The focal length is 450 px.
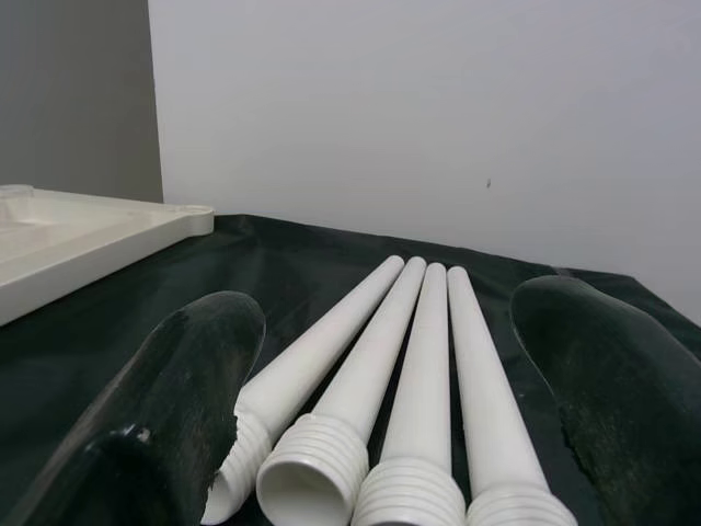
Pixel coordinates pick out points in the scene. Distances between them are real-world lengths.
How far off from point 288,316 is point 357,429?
8.47 inches

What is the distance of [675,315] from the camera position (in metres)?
0.513

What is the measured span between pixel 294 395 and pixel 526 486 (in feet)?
0.430

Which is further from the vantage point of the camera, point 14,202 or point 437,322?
point 14,202

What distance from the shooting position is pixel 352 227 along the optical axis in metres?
0.667

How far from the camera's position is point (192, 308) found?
0.266 feet

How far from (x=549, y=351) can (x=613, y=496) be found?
0.027m

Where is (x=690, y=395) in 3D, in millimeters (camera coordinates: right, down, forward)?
(45, 18, 58)

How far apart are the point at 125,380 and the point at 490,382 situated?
0.244 metres

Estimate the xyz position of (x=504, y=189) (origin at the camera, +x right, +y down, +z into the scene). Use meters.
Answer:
(0.208, -0.092, 0.599)

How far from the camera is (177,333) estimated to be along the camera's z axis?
71mm

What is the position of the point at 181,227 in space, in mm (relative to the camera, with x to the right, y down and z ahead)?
(-240, -42, 626)

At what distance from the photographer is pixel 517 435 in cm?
21.8

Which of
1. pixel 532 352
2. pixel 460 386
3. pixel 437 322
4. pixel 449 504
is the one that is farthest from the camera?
pixel 437 322

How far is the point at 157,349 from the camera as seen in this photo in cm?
6.8

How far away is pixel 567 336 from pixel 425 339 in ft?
0.828

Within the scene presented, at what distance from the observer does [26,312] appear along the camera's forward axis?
39.2 centimetres

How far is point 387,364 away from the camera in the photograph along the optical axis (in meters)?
0.306

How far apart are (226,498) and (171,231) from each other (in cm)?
47.9

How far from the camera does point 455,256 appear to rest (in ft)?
2.063

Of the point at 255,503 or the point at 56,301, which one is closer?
the point at 255,503

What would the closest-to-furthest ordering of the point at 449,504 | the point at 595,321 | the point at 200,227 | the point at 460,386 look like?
the point at 595,321
the point at 449,504
the point at 460,386
the point at 200,227

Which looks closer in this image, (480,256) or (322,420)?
(322,420)
